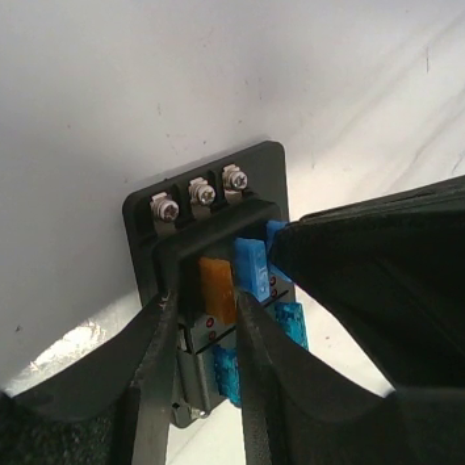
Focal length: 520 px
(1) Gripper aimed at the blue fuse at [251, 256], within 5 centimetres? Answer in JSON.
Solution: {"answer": true}
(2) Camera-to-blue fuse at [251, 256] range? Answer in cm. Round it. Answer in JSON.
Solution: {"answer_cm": 16}
